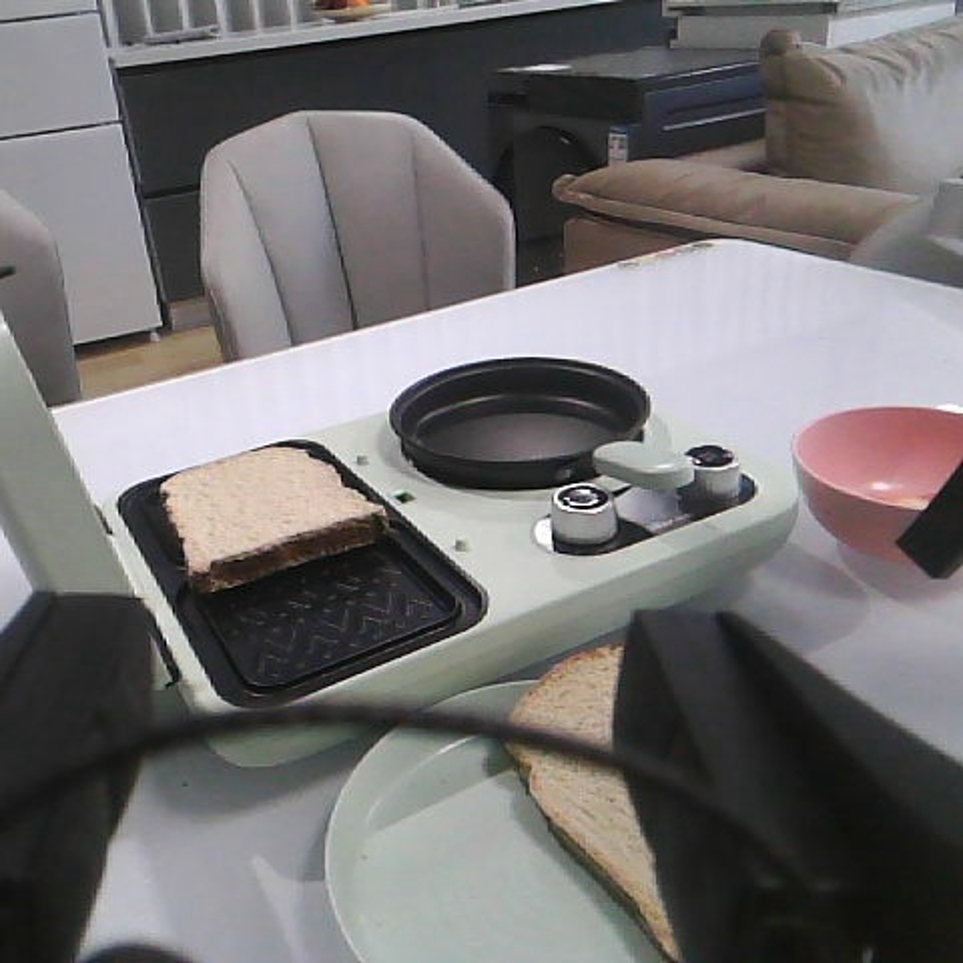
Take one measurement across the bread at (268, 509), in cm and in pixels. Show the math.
Physical size ≈ 9.5 cm
Edge pixels: (181, 537), (346, 485)
Apparent size = √((346 - 181)² + (537 - 485)²) = 173 px
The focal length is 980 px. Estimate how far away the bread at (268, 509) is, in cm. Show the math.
Distance from the camera = focal length × physical size / apparent size = 980 × 9.5 / 173 = 53.8 cm
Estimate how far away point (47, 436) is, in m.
0.333
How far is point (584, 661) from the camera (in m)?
0.462
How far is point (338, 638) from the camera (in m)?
0.464
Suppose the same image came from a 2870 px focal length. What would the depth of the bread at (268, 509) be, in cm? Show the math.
Distance from the camera = focal length × physical size / apparent size = 2870 × 9.5 / 173 = 157.6 cm
